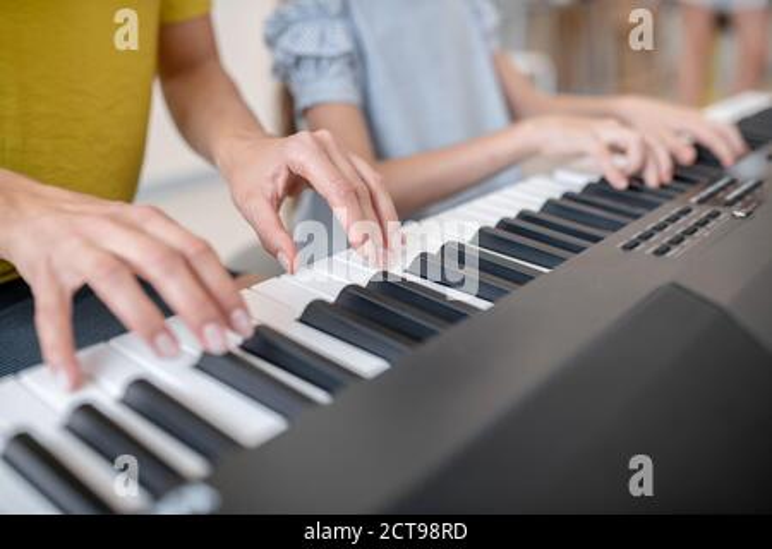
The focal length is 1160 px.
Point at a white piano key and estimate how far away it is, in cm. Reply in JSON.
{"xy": [117, 417], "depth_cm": 71.6}
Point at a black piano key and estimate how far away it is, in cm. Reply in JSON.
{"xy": [254, 385], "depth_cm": 73.1}
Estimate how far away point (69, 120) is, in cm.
106.6
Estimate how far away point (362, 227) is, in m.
0.894
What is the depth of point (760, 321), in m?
0.807
